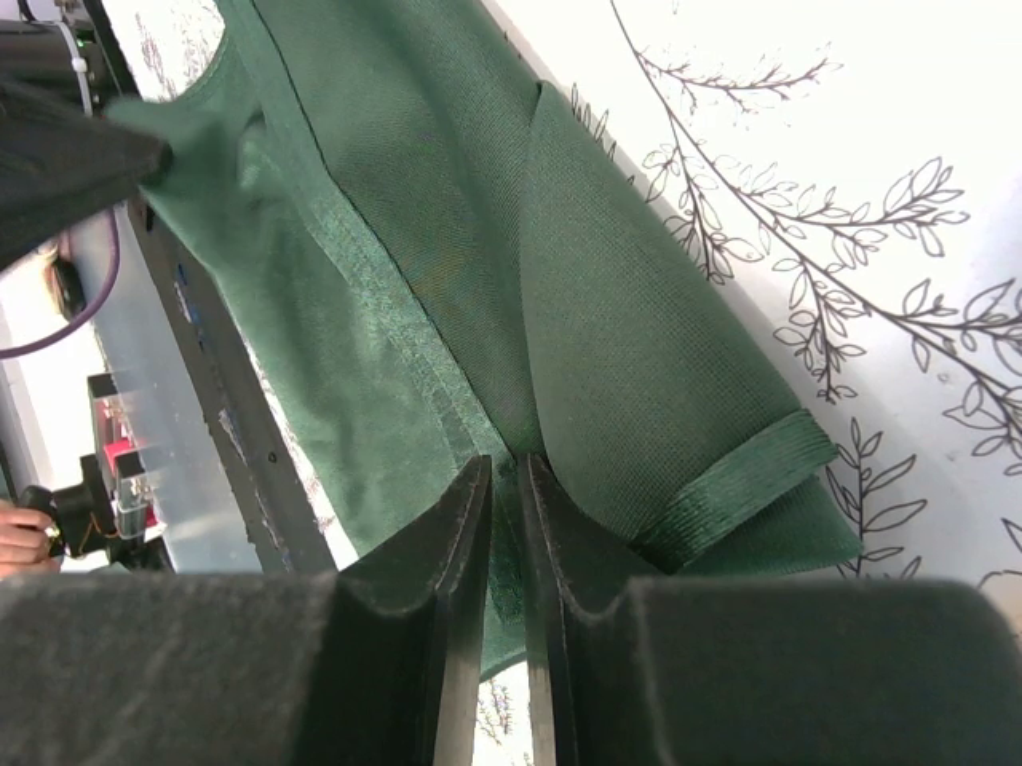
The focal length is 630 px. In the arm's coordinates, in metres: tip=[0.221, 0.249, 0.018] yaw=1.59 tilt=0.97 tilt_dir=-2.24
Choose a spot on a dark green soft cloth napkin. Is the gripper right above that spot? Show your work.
Dark green soft cloth napkin: pixel (452, 286)
Where the gripper would land: (534, 459)
Error right in the picture ≈ -0.019 m
Error up in the picture ≈ 0.041 m
Picture right, in the arm's axes = (cos(yaw), sin(yaw)) = (cos(1.59), sin(1.59)) = (-0.019, 1.000)
Picture up, in the arm's axes = (-sin(yaw), cos(yaw)) = (-1.000, -0.019)
Move = error right × picture right + error up × picture up = -0.019 × (-0.019, 1.000) + 0.041 × (-1.000, -0.019) = (-0.041, -0.020) m
Goal = tip + move = (0.221, 0.249) + (-0.041, -0.020) = (0.180, 0.229) m
Distance to move = √((-0.041)² + (-0.020)²) = 0.046 m
Lined up (within 0.02 m)? 0.046 ≥ 0.02, so no
